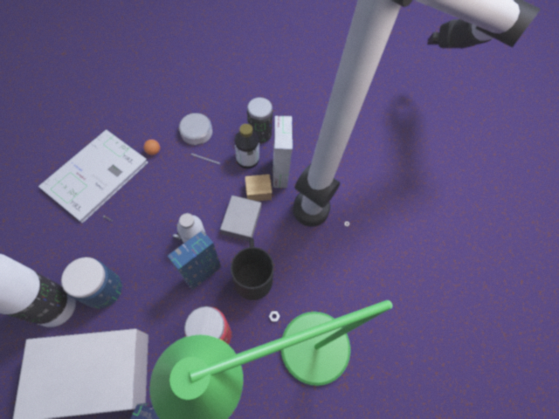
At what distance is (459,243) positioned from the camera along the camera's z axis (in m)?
0.955

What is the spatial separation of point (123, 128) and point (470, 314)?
0.996 m

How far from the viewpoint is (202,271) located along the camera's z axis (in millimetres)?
835

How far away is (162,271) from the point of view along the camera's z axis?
896 millimetres

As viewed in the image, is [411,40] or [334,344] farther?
[411,40]

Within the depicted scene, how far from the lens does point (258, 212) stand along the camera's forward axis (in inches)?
37.33

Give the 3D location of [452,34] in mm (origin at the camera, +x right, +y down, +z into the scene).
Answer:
(371, -377, 832)

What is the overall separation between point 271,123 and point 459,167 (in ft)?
1.725

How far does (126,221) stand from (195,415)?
0.632 metres

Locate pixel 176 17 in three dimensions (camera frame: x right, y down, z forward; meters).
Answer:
(-0.333, -0.625, 1.254)

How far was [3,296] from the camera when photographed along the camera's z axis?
0.635 meters

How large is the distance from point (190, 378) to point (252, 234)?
0.551 meters

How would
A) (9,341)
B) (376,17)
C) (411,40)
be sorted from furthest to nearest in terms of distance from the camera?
1. (411,40)
2. (9,341)
3. (376,17)

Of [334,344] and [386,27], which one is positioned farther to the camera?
[334,344]

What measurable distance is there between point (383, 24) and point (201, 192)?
0.630 meters

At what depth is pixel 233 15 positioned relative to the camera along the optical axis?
126.8 centimetres

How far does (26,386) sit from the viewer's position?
2.315 feet

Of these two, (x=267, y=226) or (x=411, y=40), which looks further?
(x=411, y=40)

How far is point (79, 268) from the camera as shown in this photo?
0.775 metres

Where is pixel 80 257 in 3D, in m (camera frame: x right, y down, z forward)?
(-0.464, 0.111, 0.903)

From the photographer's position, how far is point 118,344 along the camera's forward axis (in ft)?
2.436

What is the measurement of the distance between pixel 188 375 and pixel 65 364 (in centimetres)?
46.4

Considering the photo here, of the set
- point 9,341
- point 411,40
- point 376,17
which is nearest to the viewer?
point 376,17
